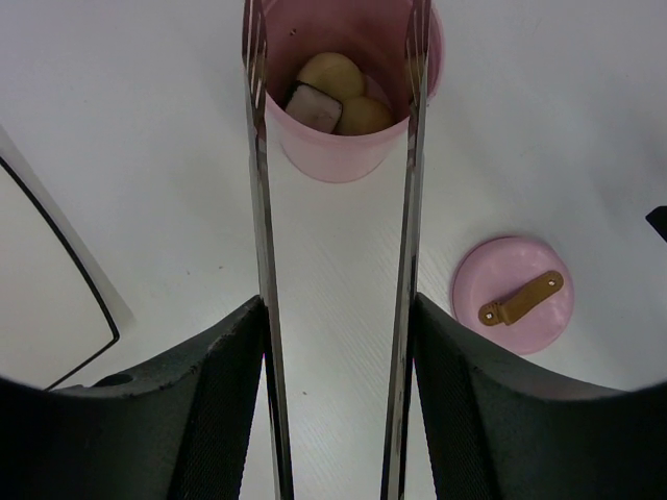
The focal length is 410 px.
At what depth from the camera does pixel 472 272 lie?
358mm

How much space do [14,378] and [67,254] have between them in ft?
0.389

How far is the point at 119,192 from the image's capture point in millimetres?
360

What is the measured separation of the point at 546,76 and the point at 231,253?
13.06 inches

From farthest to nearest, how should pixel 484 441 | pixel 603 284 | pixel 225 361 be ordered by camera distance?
pixel 603 284 → pixel 225 361 → pixel 484 441

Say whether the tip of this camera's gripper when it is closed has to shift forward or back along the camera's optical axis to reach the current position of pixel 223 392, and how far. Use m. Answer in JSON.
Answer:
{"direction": "back", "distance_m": 0.055}

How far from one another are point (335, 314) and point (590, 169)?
0.274 meters

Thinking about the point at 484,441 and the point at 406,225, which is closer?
the point at 484,441

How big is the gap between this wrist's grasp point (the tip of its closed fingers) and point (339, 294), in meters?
0.224

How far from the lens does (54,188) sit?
0.357 metres

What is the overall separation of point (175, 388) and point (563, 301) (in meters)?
0.367

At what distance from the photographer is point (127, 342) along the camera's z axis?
364 millimetres

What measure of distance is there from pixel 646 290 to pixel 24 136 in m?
0.587

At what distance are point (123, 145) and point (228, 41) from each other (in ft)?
0.432

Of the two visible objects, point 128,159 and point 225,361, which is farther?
point 128,159

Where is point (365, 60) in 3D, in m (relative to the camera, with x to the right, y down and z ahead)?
(0.020, -0.148, 0.315)

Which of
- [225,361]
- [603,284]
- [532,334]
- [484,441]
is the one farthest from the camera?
[603,284]

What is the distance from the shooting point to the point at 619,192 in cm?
38.0

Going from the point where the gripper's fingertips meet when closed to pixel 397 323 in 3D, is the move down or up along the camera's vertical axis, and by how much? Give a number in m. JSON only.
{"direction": "down", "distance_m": 0.047}

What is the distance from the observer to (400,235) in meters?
0.373

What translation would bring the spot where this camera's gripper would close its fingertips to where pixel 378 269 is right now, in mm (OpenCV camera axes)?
(38, -3, 224)

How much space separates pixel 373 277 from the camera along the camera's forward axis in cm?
37.3

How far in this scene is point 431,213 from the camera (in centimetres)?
37.3

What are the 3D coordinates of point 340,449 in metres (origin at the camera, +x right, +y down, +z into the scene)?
(0.001, 0.183, 0.376)

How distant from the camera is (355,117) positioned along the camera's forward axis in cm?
31.5

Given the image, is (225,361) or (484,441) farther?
(225,361)

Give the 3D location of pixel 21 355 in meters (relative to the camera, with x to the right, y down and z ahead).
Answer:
(-0.280, 0.092, 0.355)
